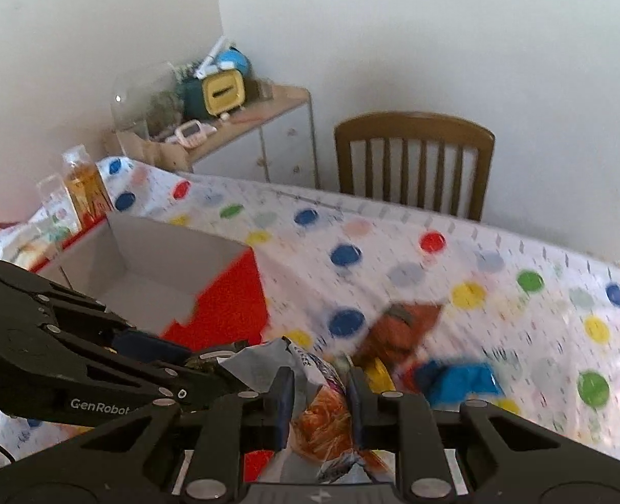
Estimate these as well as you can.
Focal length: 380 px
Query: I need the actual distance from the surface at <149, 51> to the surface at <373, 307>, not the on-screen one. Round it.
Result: 104 cm
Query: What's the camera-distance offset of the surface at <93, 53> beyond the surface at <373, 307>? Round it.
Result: 39 cm
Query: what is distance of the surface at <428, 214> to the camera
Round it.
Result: 59 cm
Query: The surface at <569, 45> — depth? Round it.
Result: 75 cm
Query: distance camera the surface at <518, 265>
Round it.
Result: 47 cm
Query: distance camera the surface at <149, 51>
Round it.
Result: 99 cm
